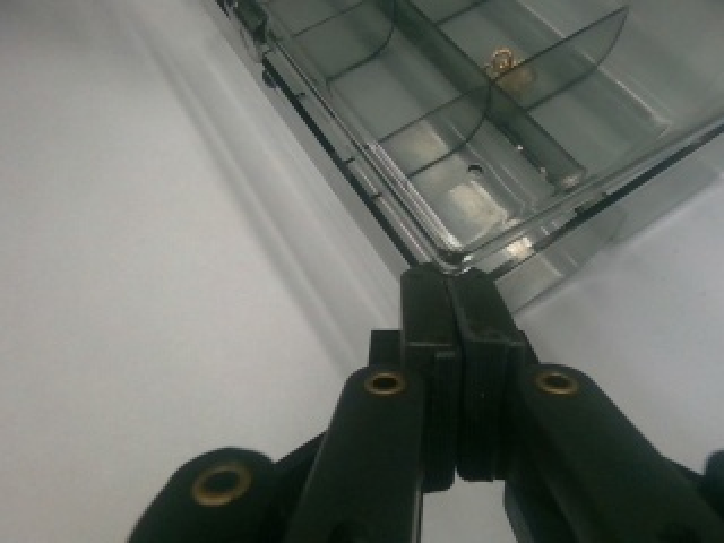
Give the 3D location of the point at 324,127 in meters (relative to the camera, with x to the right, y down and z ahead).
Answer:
(-0.009, -0.037, 0.128)

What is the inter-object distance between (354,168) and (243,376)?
0.07 m

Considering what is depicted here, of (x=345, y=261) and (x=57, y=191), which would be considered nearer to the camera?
(x=345, y=261)

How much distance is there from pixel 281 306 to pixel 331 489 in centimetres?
11.0

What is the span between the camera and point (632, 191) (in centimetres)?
11.2

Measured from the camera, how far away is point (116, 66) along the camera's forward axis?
0.715 ft

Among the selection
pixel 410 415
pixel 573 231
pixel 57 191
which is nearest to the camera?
pixel 410 415

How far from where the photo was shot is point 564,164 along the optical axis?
150 millimetres

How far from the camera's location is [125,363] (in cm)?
15.8

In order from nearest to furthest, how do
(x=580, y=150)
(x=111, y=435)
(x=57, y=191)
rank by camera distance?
(x=111, y=435)
(x=580, y=150)
(x=57, y=191)

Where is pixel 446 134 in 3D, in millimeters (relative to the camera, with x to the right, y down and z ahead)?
(31, -49, 175)

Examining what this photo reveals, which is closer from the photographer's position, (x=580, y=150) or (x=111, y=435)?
(x=111, y=435)

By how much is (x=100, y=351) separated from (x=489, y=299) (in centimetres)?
13.1

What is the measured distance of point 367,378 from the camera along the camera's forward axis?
7.2cm

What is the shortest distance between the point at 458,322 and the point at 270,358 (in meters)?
0.09

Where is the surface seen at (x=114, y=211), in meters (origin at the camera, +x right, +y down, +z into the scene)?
(-0.090, -0.022, 0.184)

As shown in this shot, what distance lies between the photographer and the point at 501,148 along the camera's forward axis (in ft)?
0.56

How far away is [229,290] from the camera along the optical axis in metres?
0.16

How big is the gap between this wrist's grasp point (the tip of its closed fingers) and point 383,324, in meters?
0.04

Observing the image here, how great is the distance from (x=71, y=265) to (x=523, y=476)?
167 millimetres

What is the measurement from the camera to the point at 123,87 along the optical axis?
212 mm

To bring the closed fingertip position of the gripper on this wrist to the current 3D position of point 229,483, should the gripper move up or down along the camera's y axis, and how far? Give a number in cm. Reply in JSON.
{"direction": "down", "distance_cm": 1.8}

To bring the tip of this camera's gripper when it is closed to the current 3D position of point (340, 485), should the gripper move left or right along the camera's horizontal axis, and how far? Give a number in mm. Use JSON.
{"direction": "left", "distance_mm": 17}

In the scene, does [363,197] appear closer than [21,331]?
Yes

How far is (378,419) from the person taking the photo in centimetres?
6.3

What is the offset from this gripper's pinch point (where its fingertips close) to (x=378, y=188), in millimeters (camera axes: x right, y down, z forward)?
(-11, -26, 4)

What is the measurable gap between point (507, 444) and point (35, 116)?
0.748 feet
